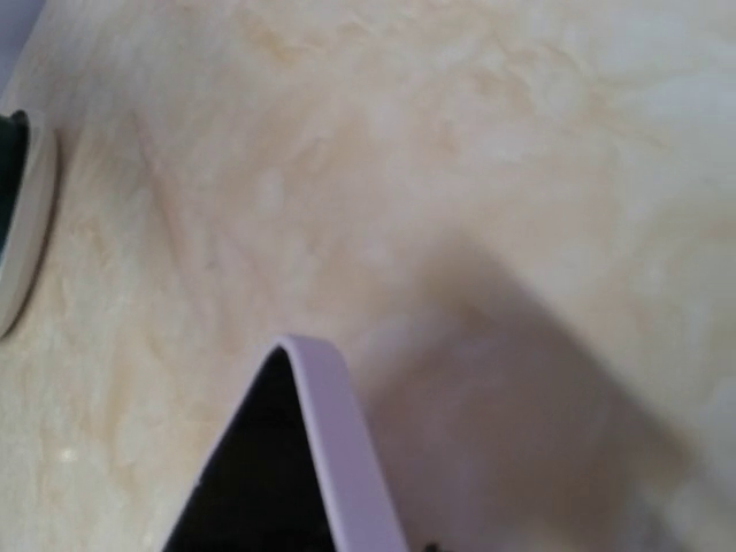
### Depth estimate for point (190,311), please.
Approx. 22.0 cm.

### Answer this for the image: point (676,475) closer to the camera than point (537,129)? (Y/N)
Y.

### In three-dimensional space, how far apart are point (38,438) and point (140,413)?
Approx. 12.9 cm.

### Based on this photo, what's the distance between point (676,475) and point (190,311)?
Approx. 17.6 cm.

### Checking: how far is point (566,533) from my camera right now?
Approx. 11.1 cm.

